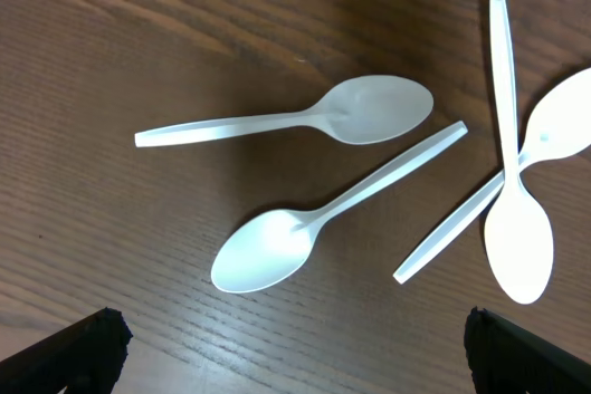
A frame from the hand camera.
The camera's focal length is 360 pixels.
> How much left-right adjustment before the fingers are lined up with the white spoon at (575, 112)?
Right 6.3 inches.
> How much further along its pointing direction must the tool tip go to reach the level of the white spoon at (575, 112)?
5.3 inches.
